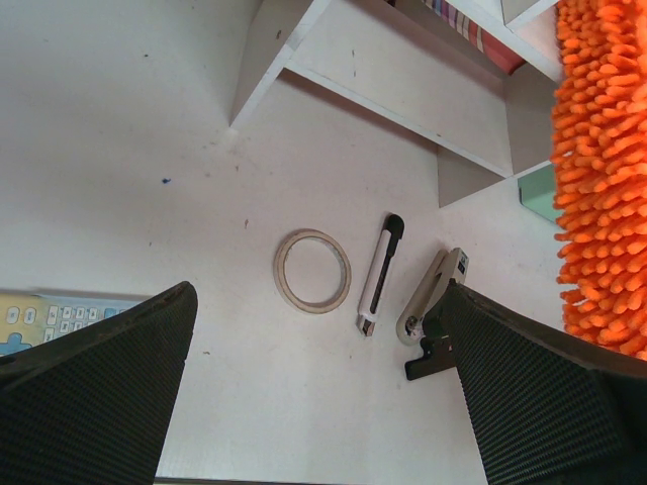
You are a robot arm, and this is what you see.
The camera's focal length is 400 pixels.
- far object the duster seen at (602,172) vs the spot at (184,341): the duster seen at (602,172)
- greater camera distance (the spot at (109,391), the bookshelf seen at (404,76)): the bookshelf seen at (404,76)
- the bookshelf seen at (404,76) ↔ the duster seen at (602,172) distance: 21 centimetres
